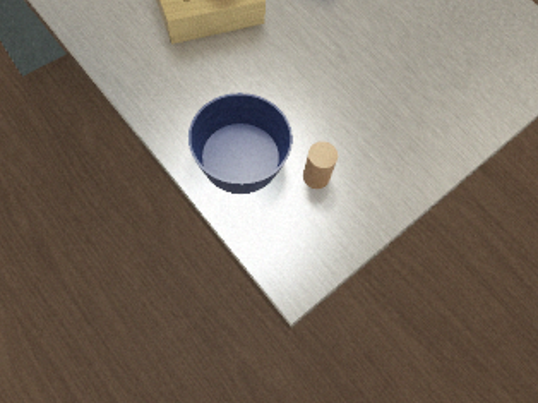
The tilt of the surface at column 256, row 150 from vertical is 90°.
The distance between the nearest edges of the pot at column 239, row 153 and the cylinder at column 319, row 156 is 0.019 m.
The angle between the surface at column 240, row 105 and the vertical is 11°.
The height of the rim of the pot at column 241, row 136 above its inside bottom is 0.047 m.
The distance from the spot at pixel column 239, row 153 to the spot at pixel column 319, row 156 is 0.105 m.
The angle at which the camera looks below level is 67°.
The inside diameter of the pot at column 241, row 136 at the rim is 0.108 m.
